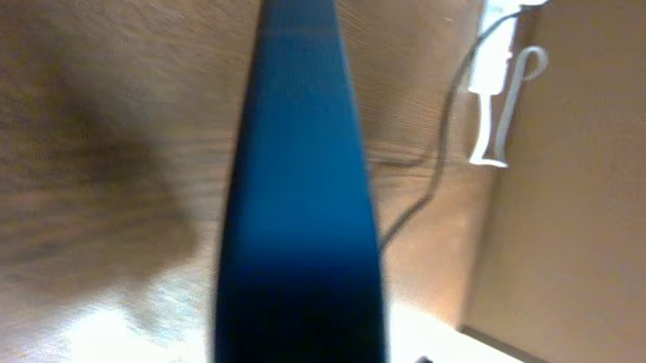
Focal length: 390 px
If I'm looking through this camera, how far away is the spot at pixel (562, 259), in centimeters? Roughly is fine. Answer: 80 cm.
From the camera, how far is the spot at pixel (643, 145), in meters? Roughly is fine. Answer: 0.72 m.
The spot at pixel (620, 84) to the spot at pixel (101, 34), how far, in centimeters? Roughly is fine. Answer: 89 cm.
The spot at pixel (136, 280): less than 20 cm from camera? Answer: Yes.
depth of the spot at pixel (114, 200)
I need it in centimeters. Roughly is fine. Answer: 13 cm.
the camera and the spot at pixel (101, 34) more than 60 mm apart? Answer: Yes.
